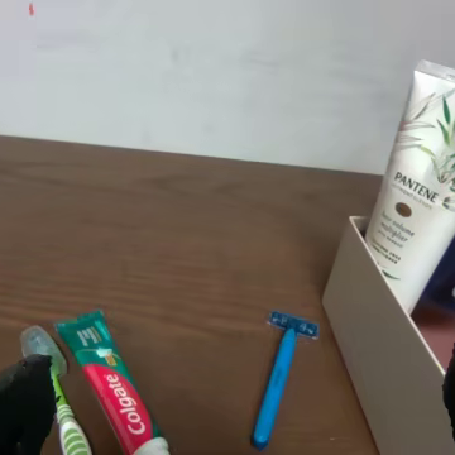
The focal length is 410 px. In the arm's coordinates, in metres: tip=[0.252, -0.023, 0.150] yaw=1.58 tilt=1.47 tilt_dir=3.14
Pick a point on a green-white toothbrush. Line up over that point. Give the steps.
Green-white toothbrush: pixel (38, 343)
Going straight down, the gripper lands: below the image
Error right in the image ≈ -0.108 m
Error up in the image ≈ 0.119 m
Image right, in the arm's axes = (cos(yaw), sin(yaw)) = (cos(1.58), sin(1.58)) = (-0.009, 1.000)
Image up, in the arm's axes = (-sin(yaw), cos(yaw)) = (-1.000, -0.009)
Move = error right × image right + error up × image up = -0.108 × (-0.009, 1.000) + 0.119 × (-1.000, -0.009) = (-0.118, -0.109) m
Goal = tip + move = (0.252, -0.023) + (-0.118, -0.109) = (0.134, -0.132) m
Distance to move = √((-0.118)² + (-0.109)²) = 0.161 m
Lined up already (within 0.02 m)? 0.161 ≥ 0.02, so no
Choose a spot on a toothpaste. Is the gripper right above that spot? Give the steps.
Toothpaste: pixel (85, 335)
Going straight down, the gripper lands: below the image
Error right in the image ≈ -0.085 m
Error up in the image ≈ 0.139 m
Image right, in the arm's axes = (cos(yaw), sin(yaw)) = (cos(1.58), sin(1.58)) = (-0.009, 1.000)
Image up, in the arm's axes = (-sin(yaw), cos(yaw)) = (-1.000, -0.009)
Move = error right × image right + error up × image up = -0.085 × (-0.009, 1.000) + 0.139 × (-1.000, -0.009) = (-0.138, -0.086) m
Goal = tip + move = (0.252, -0.023) + (-0.138, -0.086) = (0.114, -0.109) m
Distance to move = √((-0.138)² + (-0.086)²) = 0.163 m
Lined up (within 0.02 m)? 0.163 ≥ 0.02, so no
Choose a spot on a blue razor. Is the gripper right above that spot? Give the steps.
Blue razor: pixel (296, 326)
Going straight down, the gripper lands: below the image
Error right in the image ≈ 0.071 m
Error up in the image ≈ 0.179 m
Image right, in the arm's axes = (cos(yaw), sin(yaw)) = (cos(1.58), sin(1.58)) = (-0.009, 1.000)
Image up, in the arm's axes = (-sin(yaw), cos(yaw)) = (-1.000, -0.009)
Move = error right × image right + error up × image up = 0.071 × (-0.009, 1.000) + 0.179 × (-1.000, -0.009) = (-0.180, 0.069) m
Goal = tip + move = (0.252, -0.023) + (-0.180, 0.069) = (0.072, 0.046) m
Distance to move = √((-0.180)² + 0.069²) = 0.193 m
Lined up (within 0.02 m)? 0.193 ≥ 0.02, so no
